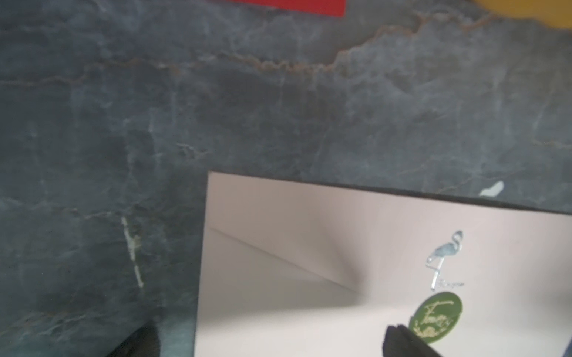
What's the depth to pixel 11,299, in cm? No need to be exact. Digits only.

7

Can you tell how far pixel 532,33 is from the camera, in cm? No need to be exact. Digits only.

10

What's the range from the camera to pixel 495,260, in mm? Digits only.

125

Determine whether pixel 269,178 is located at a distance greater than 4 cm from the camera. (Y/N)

Y.

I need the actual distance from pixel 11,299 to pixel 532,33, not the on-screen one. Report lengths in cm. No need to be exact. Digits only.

20

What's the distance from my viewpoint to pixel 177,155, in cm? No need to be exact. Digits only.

8

